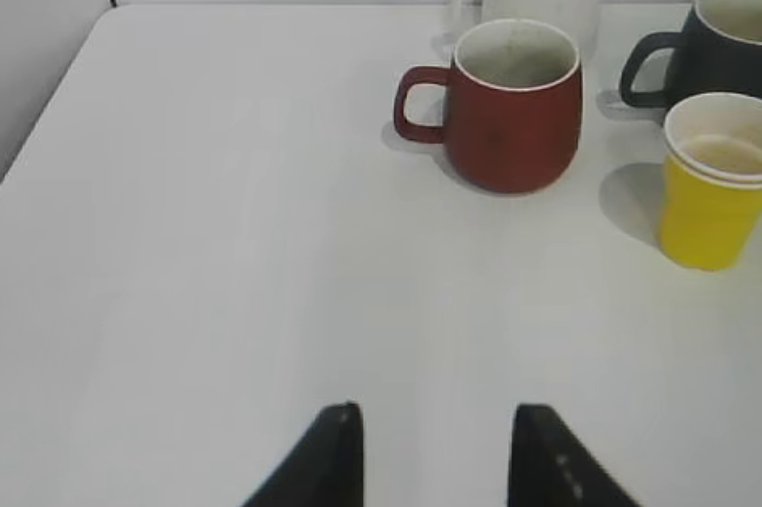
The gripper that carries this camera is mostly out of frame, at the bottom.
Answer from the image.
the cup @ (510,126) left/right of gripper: right
